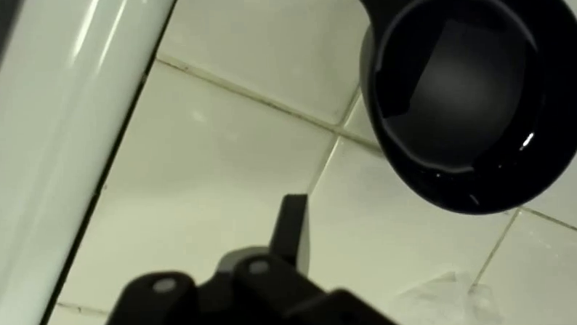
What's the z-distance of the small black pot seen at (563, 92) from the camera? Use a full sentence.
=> The distance from the camera to the small black pot seen at (563, 92) is 20.7 centimetres.
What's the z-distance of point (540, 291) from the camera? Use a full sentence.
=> The distance from the camera to point (540, 291) is 29.6 centimetres.
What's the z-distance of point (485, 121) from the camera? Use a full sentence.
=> The distance from the camera to point (485, 121) is 23.0 centimetres.
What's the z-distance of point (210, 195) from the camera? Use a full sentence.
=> The distance from the camera to point (210, 195) is 23.5 centimetres.
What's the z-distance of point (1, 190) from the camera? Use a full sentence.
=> The distance from the camera to point (1, 190) is 21.8 centimetres.
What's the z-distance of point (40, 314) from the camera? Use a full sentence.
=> The distance from the camera to point (40, 314) is 24.1 centimetres.
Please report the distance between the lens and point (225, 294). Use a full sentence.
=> Looking through the camera, point (225, 294) is about 11.7 centimetres away.
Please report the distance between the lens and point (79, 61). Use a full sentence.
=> The range from the camera to point (79, 61) is 20.6 centimetres.
